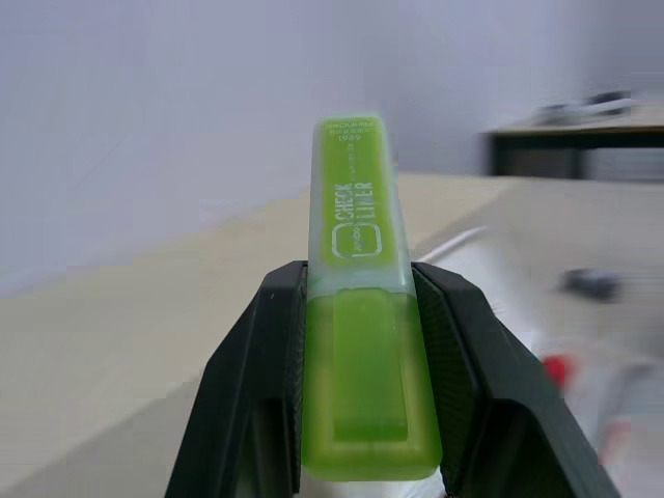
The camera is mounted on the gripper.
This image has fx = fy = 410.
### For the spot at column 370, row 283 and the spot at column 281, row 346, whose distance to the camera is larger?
The spot at column 370, row 283.

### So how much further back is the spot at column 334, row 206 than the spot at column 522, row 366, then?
4.6 centimeters.

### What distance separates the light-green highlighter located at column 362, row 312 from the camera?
8.2 centimeters.

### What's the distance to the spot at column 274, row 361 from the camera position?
6.2 centimeters.

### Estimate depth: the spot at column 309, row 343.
7.9 centimeters.

